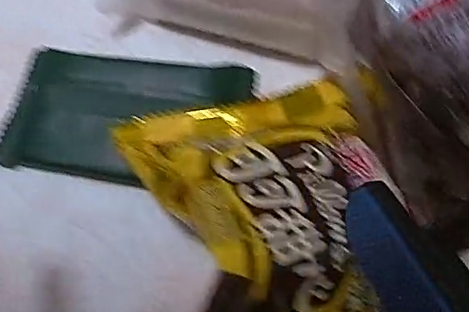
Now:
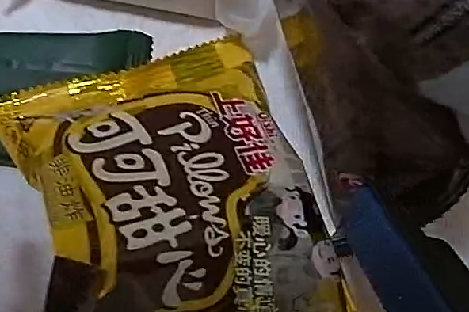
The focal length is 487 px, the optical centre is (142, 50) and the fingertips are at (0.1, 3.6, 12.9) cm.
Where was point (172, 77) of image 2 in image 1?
[280, 111]
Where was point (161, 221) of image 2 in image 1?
[301, 240]
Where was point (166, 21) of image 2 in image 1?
[268, 58]
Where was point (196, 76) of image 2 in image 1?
[302, 111]
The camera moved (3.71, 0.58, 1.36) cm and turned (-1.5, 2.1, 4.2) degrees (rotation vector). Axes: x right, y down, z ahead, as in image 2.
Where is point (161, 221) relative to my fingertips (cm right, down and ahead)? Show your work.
Same point in image 1: (301, 240)
Lens distortion: too large to triangulate
Depth ≈ 11.0 cm
Right of the camera ≈ 0.5 cm
Down from the camera ≈ 4.0 cm
From the fingertips = (right, down, depth) − fingertips = (0.5, 4.0, 11.0) − (0.1, 3.6, 12.9) = (0.4, 0.4, -1.9) cm
Between the fingers? yes
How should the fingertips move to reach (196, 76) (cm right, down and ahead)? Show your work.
Same point in image 1: (302, 111)
Lens distortion: too large to triangulate
Depth ≈ 14.5 cm
Right of the camera = (x − centre x) × depth ÷ focal length = (196 − 142) × 14.5 ÷ 487 = 1.6 cm
Down from the camera = (y − centre y) × depth ÷ focal length = (76 − 50) × 14.5 ÷ 487 = 0.8 cm
From the fingertips = (right, down, depth) − fingertips = (1.6, 0.8, 14.5) − (0.1, 3.6, 12.9) = (1.5, -2.8, 1.6) cm
Between the fingers? no
